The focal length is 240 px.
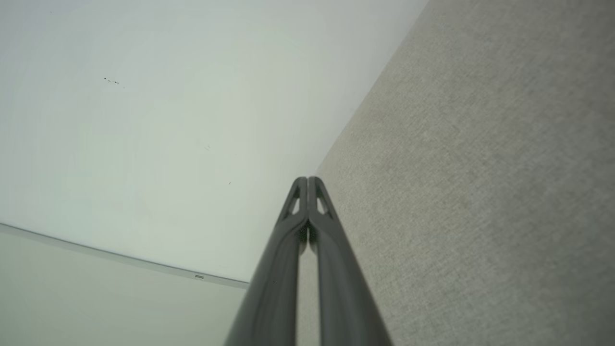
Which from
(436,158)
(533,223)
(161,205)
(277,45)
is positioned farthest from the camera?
(161,205)

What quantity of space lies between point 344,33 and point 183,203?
0.69 meters

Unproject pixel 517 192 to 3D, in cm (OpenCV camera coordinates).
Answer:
(12.3, 1.2, 13.3)

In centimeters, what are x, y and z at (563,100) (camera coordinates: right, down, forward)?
(14.6, -4.0, 12.6)

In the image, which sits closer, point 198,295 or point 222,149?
point 222,149

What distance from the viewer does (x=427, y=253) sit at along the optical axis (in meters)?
0.17

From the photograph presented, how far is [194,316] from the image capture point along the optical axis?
37.91 inches

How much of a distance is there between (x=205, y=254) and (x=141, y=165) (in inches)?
17.49

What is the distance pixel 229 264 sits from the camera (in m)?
0.98

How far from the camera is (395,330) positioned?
0.17 metres

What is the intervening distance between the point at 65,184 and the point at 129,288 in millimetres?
475

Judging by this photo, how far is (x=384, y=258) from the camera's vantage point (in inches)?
8.19

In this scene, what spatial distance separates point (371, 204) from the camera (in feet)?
0.83

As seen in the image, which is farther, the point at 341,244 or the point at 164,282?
the point at 164,282

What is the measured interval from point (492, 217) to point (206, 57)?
576 mm

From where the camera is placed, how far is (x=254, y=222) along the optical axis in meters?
0.83

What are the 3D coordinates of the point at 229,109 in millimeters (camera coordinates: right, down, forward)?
(-192, -153, 586)

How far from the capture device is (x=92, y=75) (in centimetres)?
52.8

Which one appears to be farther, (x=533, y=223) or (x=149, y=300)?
(x=149, y=300)

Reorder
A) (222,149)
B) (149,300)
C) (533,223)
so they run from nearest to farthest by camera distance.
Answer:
(533,223) → (222,149) → (149,300)

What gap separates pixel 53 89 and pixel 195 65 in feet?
1.23

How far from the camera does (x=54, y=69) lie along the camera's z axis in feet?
1.70

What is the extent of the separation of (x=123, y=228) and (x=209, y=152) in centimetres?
50.6
